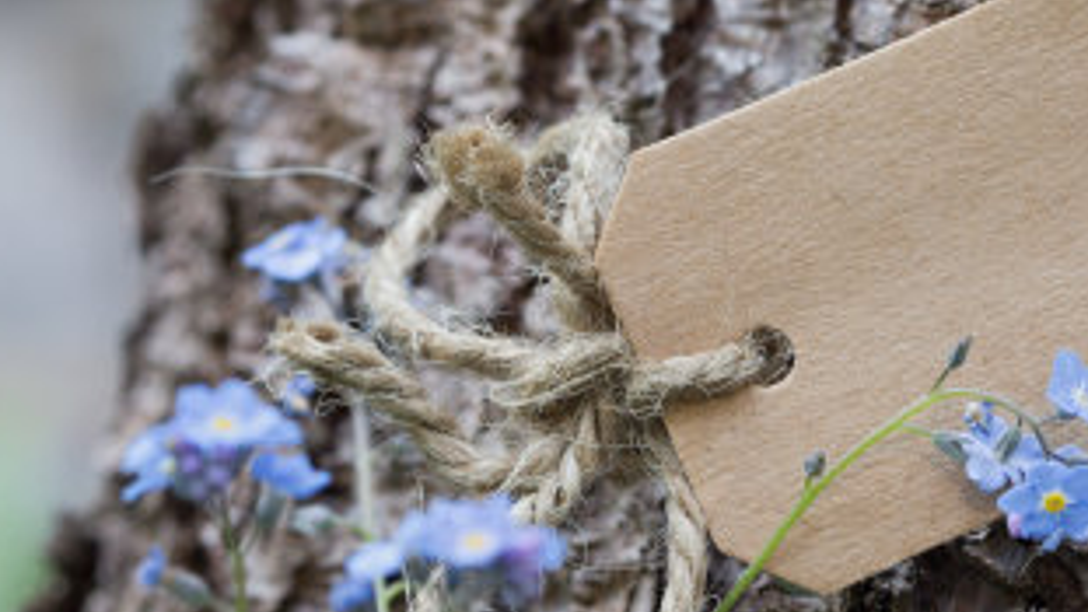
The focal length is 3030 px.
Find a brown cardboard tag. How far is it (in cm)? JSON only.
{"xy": [991, 236], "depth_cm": 25.9}
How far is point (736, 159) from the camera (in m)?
0.26
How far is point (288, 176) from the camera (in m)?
0.34
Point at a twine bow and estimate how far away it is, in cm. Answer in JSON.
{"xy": [533, 393], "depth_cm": 25.8}
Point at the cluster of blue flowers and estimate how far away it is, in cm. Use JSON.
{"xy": [456, 554], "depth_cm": 22.1}
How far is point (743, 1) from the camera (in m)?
0.31
